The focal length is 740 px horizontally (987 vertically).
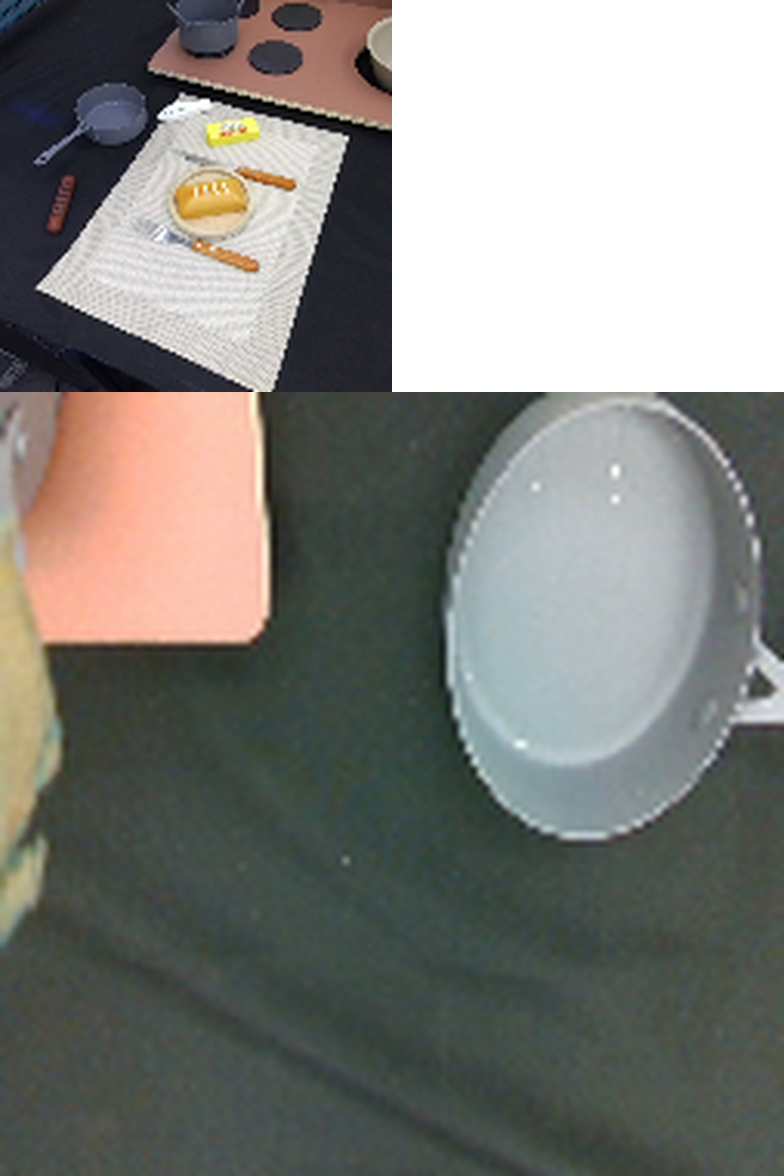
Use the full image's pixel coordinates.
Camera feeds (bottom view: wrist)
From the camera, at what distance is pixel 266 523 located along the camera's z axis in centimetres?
26.5

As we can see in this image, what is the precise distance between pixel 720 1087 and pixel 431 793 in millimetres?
195

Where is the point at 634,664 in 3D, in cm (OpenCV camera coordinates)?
(10.1, -3.9, 31.1)

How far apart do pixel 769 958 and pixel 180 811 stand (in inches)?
11.05

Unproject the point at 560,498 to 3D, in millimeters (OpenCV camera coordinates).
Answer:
(65, -84, 290)

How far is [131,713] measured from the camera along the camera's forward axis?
31.5 centimetres

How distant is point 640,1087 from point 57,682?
0.311 m

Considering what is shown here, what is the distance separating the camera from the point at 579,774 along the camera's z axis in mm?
317

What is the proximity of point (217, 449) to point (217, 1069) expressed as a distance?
22.7 cm

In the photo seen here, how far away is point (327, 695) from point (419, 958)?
0.108 meters

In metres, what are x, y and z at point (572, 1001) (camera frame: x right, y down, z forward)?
(0.089, 0.077, 0.366)

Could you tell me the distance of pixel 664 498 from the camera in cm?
29.0

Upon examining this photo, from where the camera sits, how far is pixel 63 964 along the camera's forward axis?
0.353 meters

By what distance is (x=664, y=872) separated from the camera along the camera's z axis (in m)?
0.345

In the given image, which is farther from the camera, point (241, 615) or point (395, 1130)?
point (395, 1130)

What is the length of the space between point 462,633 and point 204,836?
132 mm

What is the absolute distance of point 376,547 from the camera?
0.296 metres

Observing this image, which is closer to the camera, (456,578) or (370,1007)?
(456,578)

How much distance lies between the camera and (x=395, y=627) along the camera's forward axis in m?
0.306

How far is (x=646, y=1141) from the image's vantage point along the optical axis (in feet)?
1.296

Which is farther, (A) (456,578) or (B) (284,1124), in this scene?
(B) (284,1124)
